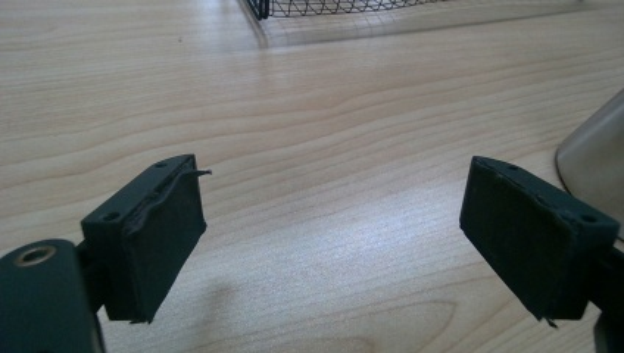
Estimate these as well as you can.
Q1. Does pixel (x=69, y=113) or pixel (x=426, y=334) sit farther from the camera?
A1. pixel (x=69, y=113)

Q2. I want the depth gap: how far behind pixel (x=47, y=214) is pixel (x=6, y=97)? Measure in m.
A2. about 0.034 metres

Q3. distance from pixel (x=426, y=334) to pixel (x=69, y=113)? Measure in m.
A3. about 0.199 metres

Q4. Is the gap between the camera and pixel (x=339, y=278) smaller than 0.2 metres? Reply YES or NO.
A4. YES

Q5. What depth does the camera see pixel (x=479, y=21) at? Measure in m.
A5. about 0.275 metres

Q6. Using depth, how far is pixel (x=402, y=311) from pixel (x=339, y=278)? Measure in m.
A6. about 0.028 metres

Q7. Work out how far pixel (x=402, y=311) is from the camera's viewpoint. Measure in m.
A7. about 0.126 metres

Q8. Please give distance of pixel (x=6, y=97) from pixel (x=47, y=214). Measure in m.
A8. about 0.083 metres

